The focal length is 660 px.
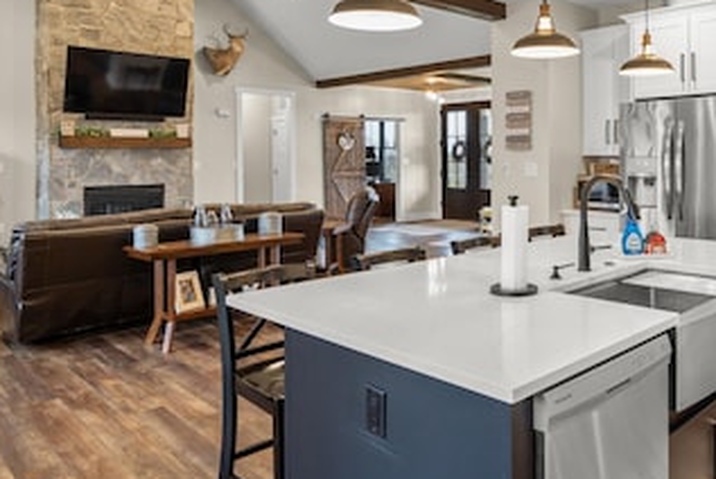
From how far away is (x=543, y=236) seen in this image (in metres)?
3.89

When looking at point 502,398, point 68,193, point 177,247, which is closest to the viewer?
point 502,398

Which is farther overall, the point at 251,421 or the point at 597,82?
the point at 597,82

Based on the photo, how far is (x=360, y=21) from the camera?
235 centimetres

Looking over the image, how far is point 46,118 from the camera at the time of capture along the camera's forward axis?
8.06 m

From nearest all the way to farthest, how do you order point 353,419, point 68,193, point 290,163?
point 353,419, point 68,193, point 290,163

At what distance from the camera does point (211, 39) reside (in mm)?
9746

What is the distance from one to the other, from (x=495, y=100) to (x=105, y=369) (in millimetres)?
3492

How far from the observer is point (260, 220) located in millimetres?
5554

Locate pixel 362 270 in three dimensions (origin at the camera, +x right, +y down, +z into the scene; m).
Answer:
(0.04, 0.12, 2.87)

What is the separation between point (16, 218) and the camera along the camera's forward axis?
28.1ft

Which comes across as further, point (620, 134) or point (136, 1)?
point (136, 1)

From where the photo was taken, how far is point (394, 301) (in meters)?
2.07

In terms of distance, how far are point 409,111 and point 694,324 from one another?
11.5m

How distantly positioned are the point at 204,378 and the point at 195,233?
123cm

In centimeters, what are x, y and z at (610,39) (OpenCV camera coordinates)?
(208, -164, 500)

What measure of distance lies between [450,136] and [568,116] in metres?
7.97

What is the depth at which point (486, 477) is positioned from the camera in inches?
56.2

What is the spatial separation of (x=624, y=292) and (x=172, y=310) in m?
3.38

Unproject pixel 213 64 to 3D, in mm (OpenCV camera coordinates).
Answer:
(-1989, -2529, 9686)

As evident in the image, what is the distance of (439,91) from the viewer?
13.0 meters

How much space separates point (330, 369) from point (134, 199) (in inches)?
284

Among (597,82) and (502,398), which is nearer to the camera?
(502,398)
